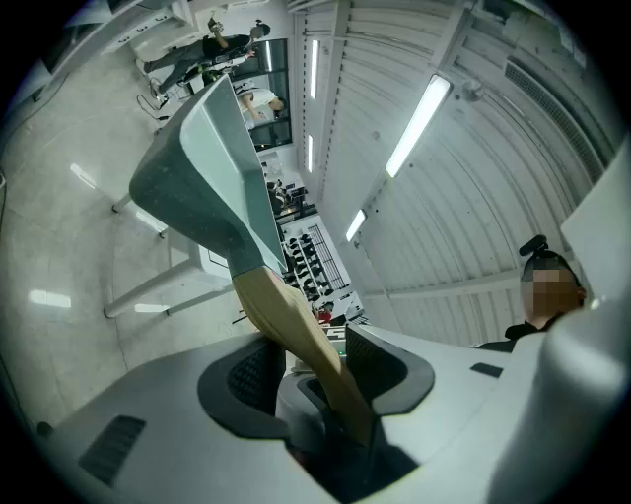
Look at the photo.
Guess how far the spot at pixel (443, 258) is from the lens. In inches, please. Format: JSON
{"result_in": 73.4}
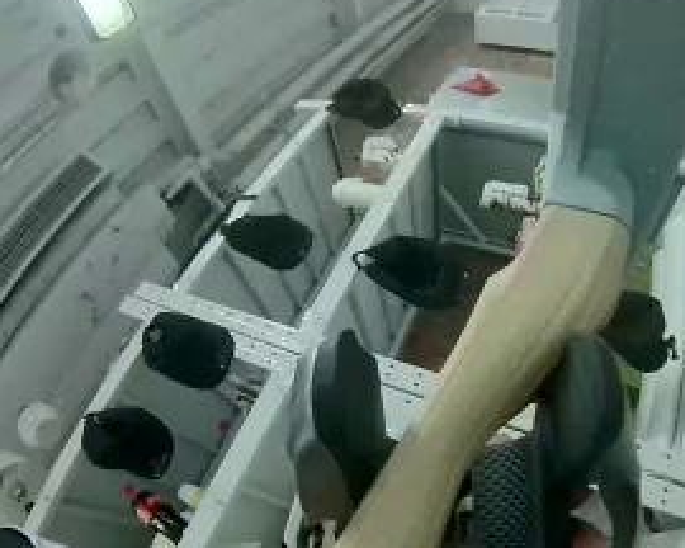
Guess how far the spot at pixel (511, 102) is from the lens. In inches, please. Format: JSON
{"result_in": 56.0}
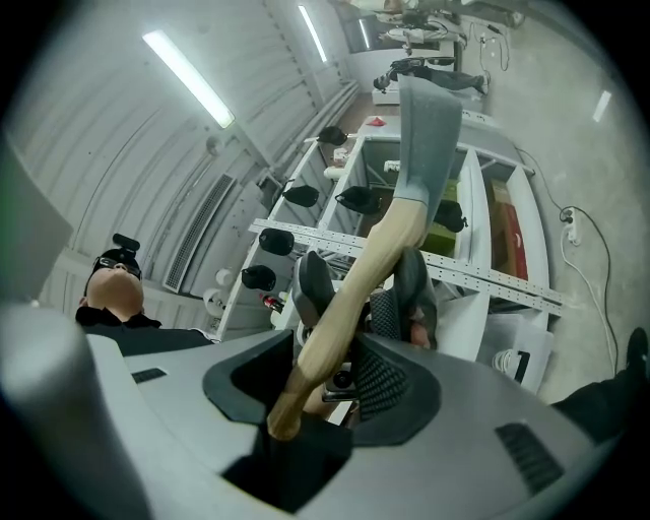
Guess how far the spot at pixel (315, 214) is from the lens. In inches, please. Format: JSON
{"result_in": 64.4}
